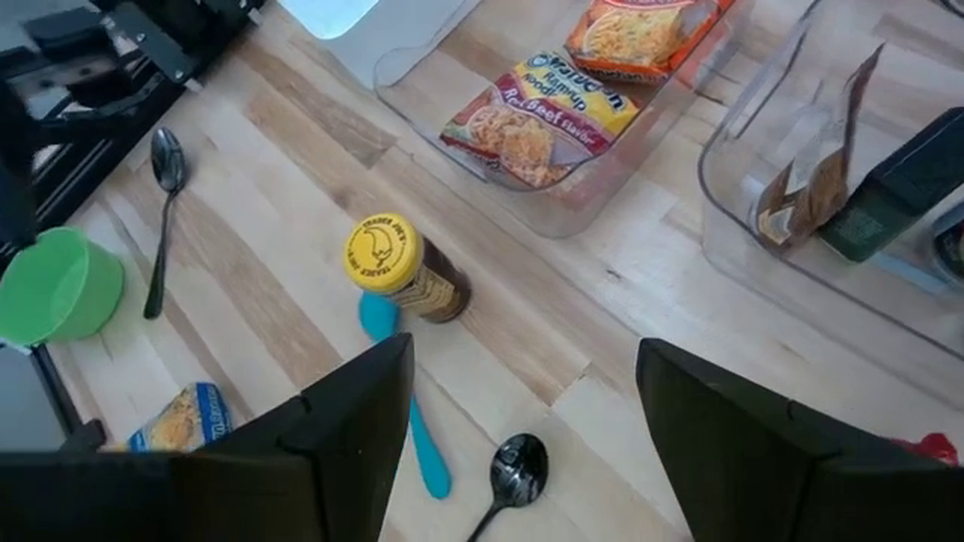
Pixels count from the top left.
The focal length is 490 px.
### is the robot's hand on the left or right of the seasoning jar at (399, 268) in this shot?
right

### Based on the image, should the gripper go right or left to steer clear of the blue spoon at (383, 316)?
right

